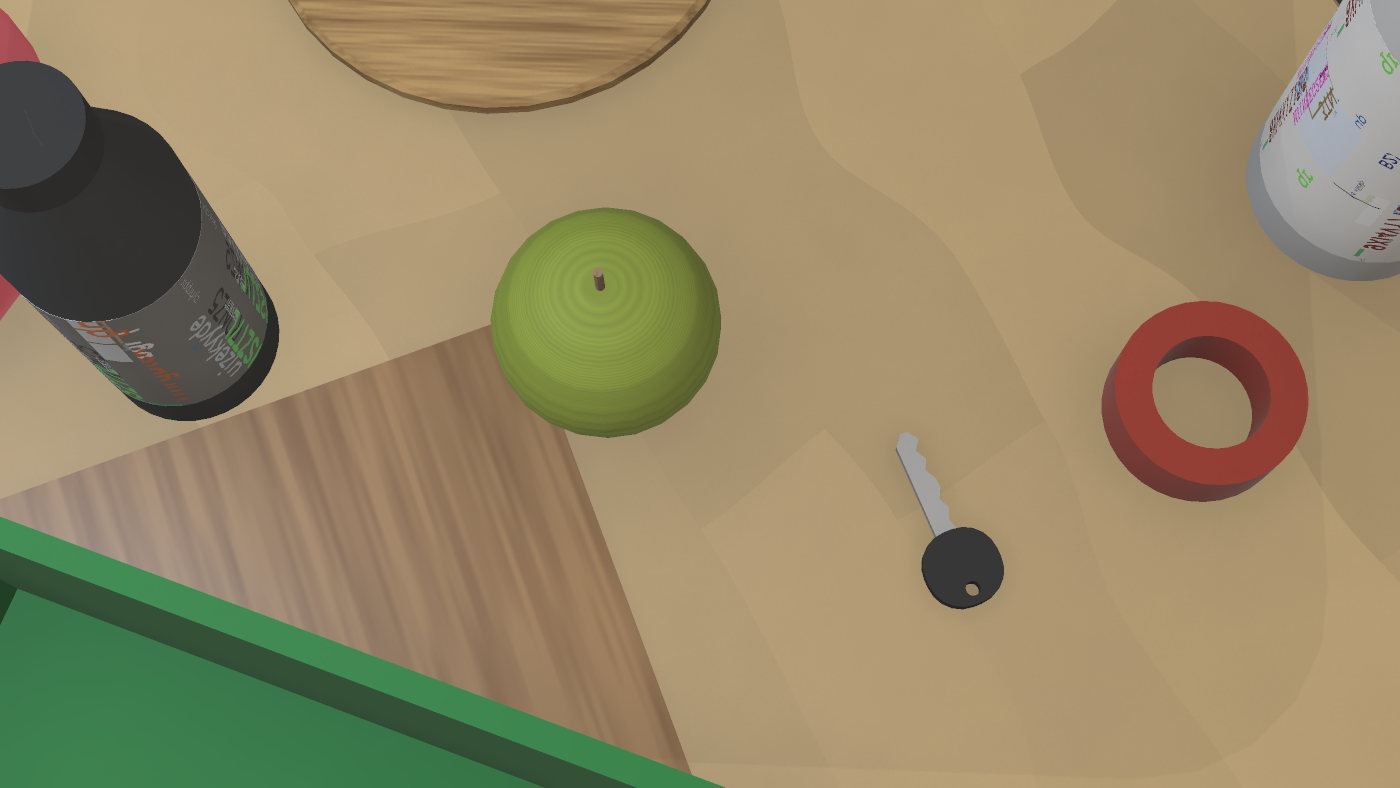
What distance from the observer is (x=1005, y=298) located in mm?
542

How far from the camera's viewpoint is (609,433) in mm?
501

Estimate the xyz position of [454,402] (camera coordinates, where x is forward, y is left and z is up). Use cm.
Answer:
(53.4, 6.9, -0.2)

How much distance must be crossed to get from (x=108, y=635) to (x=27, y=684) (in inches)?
0.96

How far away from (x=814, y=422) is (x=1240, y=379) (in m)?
0.12

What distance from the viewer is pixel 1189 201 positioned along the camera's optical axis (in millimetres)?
550

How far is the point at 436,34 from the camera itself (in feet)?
1.84

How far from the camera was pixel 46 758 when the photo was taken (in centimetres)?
50.3

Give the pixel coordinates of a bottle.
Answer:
(126,252)

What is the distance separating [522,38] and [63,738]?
0.772 ft

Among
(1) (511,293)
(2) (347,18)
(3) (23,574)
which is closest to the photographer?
(3) (23,574)

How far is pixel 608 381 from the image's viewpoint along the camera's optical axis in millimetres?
484

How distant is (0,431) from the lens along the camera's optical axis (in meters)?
0.53

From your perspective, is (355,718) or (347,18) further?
(347,18)

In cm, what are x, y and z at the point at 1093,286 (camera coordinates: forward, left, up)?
(54.3, -11.3, 3.1)

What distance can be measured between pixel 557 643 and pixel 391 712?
8.2 cm

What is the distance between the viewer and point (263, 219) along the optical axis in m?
0.55

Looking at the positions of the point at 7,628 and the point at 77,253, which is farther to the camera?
the point at 7,628
